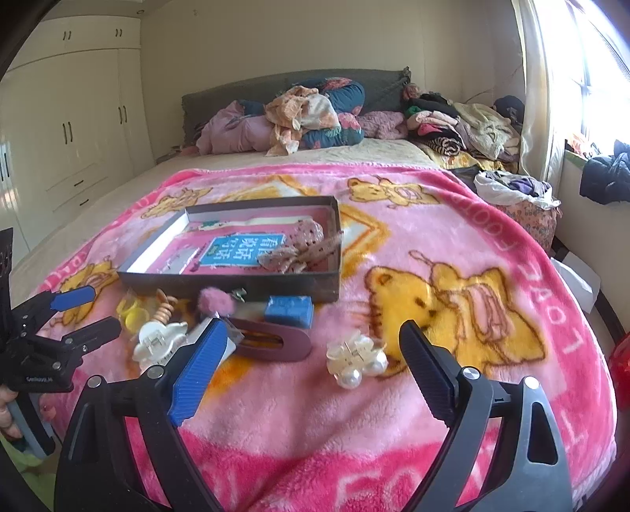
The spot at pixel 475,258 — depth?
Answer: 29.3 centimeters
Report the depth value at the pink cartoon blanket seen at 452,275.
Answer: 27.3 centimeters
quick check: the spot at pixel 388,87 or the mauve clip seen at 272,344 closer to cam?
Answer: the mauve clip seen at 272,344
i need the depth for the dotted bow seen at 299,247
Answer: 30.0 centimeters
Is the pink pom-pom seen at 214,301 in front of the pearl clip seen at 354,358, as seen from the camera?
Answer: no
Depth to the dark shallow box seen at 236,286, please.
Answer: 24.4 centimeters
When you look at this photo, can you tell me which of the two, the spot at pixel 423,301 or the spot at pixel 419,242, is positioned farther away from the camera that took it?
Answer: the spot at pixel 419,242
